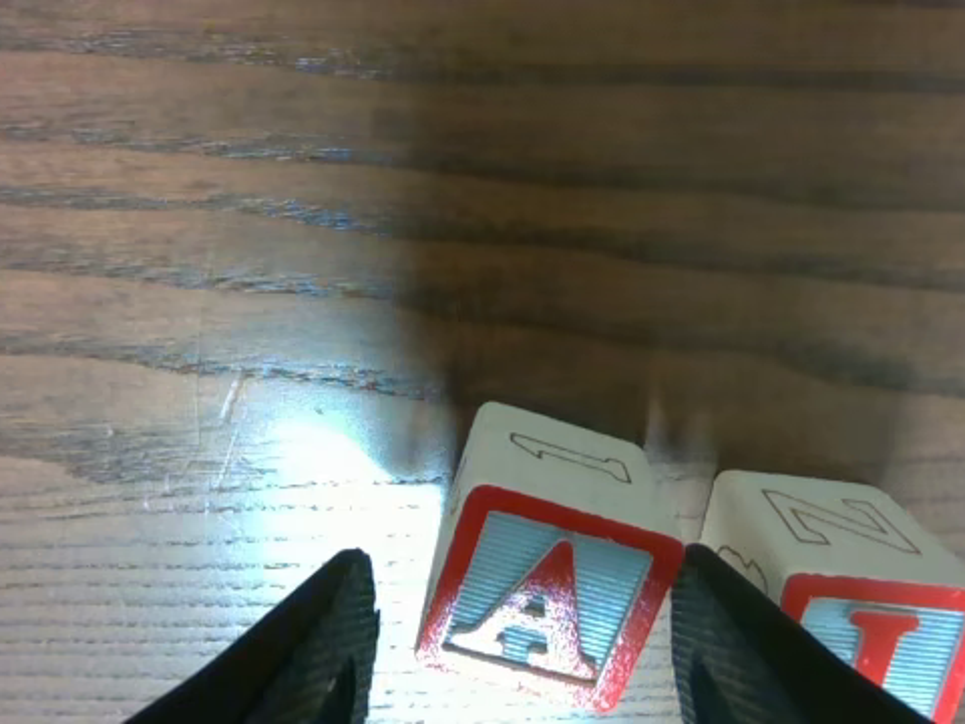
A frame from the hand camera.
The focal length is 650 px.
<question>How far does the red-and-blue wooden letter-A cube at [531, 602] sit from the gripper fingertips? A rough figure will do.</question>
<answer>0.01 m</answer>
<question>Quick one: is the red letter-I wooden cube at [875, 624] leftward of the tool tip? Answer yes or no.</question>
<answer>no</answer>
